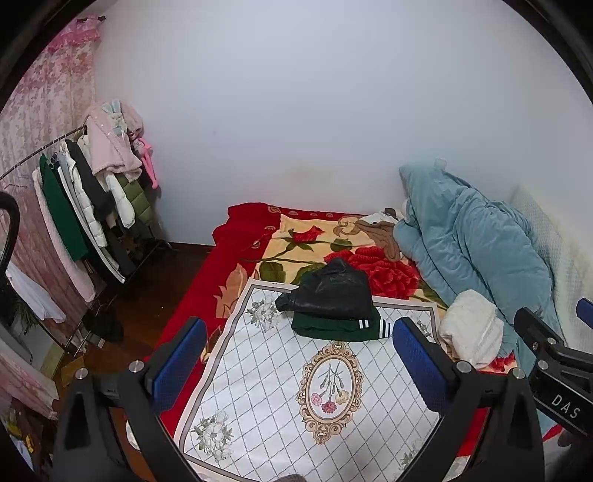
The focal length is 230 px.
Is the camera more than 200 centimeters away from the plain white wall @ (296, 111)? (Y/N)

N

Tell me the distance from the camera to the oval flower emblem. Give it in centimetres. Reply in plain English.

Looks like 59.6 centimeters.

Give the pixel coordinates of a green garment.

(335, 326)

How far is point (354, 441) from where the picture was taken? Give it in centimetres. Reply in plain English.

45.0 centimeters, roughly.

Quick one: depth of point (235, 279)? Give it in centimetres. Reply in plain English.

97.3 centimeters, roughly.

